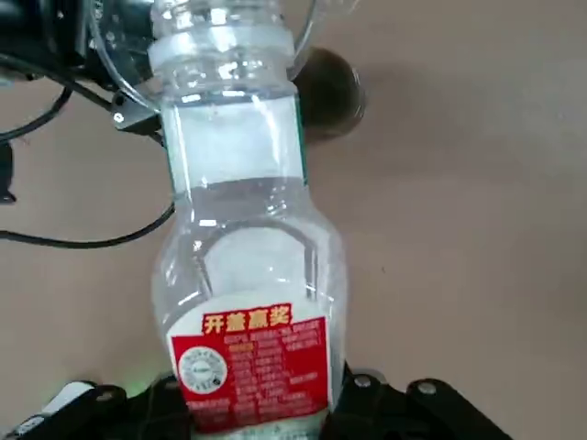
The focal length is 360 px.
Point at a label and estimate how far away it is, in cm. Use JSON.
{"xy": [253, 368], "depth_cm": 9.0}
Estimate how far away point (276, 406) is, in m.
0.09
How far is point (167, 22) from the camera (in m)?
0.09
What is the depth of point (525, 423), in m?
0.51
